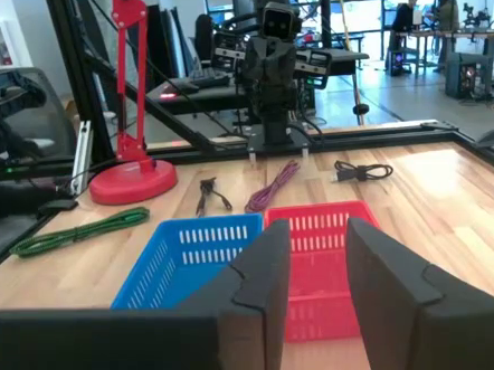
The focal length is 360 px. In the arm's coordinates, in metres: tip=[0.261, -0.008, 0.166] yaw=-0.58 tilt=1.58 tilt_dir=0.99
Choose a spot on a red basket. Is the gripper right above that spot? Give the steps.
Red basket: at (322, 319)
Where the gripper would land: below the picture
Error right in the picture ~ 0.008 m
Error up in the picture ~ 0.133 m
Picture right, in the arm's axes = (cos(yaw), sin(yaw)) = (cos(-0.58), sin(-0.58)) = (0.836, -0.548)
Picture up, in the arm's axes = (-sin(yaw), cos(yaw)) = (0.548, 0.836)
Move = error right * picture right + error up * picture up = 0.008 * (0.836, -0.548) + 0.133 * (0.548, 0.836) = (0.080, 0.107) m
Goal = tip + move = (0.261, -0.008) + (0.080, 0.107) = (0.341, 0.099) m
Length of the move = sqrt(0.080**2 + 0.107**2) = 0.134 m
Lined up (within 0.02 m)? 0.134 >= 0.02, so no
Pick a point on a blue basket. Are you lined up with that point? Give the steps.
Blue basket: at (192, 247)
Where the gripper would land: below the picture
Error right in the picture ~ -0.124 m
Error up in the picture ~ 0.249 m
Picture right, in the arm's axes = (cos(yaw), sin(yaw)) = (cos(-0.58), sin(-0.58)) = (0.836, -0.548)
Picture up, in the arm's axes = (-sin(yaw), cos(yaw)) = (0.548, 0.836)
Move = error right * picture right + error up * picture up = -0.124 * (0.836, -0.548) + 0.249 * (0.548, 0.836) = (0.033, 0.276) m
Goal = tip + move = (0.261, -0.008) + (0.033, 0.276) = (0.294, 0.268) m
Length of the move = sqrt(0.033**2 + 0.276**2) = 0.278 m
Lined up (within 0.02 m)? 0.278 >= 0.02, so no
